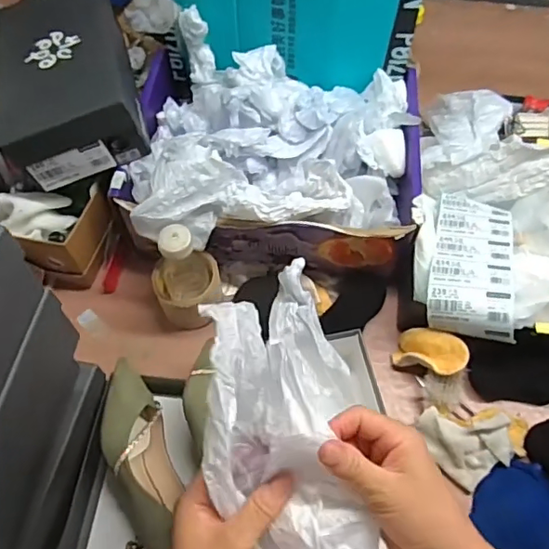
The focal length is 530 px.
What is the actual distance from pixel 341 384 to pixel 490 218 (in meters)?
0.337

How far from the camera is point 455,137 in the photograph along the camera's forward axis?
785 millimetres

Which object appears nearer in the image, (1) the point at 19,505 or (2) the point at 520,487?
(1) the point at 19,505

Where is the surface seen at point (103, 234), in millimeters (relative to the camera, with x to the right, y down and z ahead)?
(-245, -57, 766)

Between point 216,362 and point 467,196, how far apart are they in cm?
57.0

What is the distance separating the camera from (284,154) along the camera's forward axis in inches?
29.24

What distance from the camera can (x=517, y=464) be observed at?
2.122ft

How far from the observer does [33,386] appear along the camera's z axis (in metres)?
0.472

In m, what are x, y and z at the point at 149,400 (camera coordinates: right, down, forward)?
(-0.154, 0.156, 0.660)

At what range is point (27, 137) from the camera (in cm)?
64.0

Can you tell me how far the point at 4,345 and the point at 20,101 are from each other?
0.388 m

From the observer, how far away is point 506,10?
1111 mm

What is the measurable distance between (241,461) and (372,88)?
614 mm

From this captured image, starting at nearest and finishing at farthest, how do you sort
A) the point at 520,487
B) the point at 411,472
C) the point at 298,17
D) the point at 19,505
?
the point at 411,472
the point at 19,505
the point at 520,487
the point at 298,17

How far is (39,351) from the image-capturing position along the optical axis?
0.469 meters

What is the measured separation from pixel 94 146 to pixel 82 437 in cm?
35.2

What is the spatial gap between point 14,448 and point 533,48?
119.4 centimetres

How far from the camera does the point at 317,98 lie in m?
0.763

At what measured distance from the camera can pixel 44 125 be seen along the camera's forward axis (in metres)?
0.640

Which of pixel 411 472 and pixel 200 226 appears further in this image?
pixel 200 226

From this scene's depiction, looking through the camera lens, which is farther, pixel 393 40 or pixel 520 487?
pixel 393 40

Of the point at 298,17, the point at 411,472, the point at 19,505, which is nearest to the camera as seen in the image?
the point at 411,472

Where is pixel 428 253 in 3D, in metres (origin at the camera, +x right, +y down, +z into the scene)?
(0.206, -0.029, 0.705)
